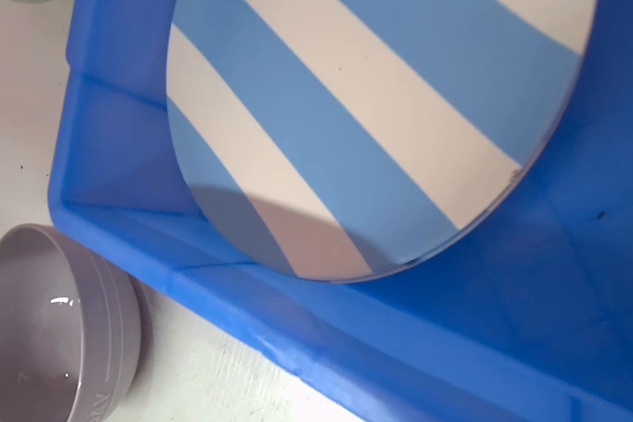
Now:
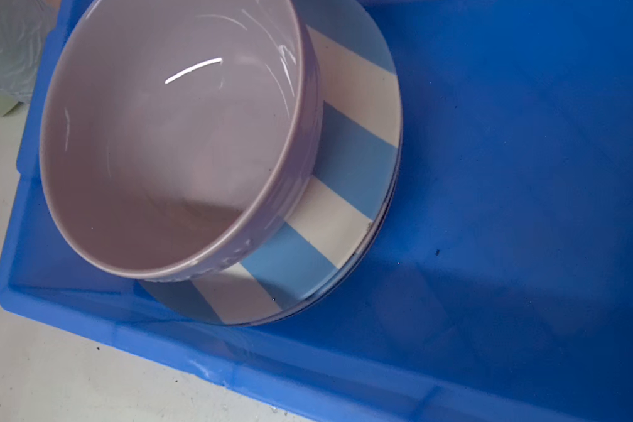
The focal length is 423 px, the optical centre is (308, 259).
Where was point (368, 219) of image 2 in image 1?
[515, 164]
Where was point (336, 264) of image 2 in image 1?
[456, 223]
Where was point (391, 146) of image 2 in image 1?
[570, 51]
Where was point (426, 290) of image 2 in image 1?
[572, 266]
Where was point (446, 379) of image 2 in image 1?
[582, 387]
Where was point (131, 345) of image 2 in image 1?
[188, 299]
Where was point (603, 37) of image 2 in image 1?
out of view
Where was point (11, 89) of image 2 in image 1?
out of view
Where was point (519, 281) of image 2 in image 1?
out of view
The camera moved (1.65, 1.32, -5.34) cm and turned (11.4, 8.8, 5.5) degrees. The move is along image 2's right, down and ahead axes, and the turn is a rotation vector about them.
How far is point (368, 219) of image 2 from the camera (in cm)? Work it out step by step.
Same point in image 1: (515, 164)
Lens distortion: small
Corrected for the turn = (515, 164) rotated by (-11.4, -8.8, -5.5) degrees = (430, 238)
Disparity in x = 430 - 368 = 62 px
Pixels from centre = 430 - 308 = 122 px
Depth = (focal length × move right - pixels from centre × move ahead) / disparity = (423 × 1.65 - 122 × (-5.34)) / 62 = (697.95 - (-651.48)) / 62 = 1349.43 / 62 = 21.8 cm
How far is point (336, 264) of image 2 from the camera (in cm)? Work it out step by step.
Same point in image 1: (456, 223)
Lens distortion: small
Corrected for the turn = (456, 223) rotated by (-11.4, -8.8, -5.5) degrees = (386, 297)
Disparity in x = 386 - 336 = 50 px
Pixels from centre = 386 - 308 = 78 px
Depth = (focal length × move right - pixels from centre × move ahead) / disparity = (423 × 1.65 - 78 × (-5.34)) / 50 = (697.95 - (-416.52)) / 50 = 1114.47 / 50 = 22.3 cm
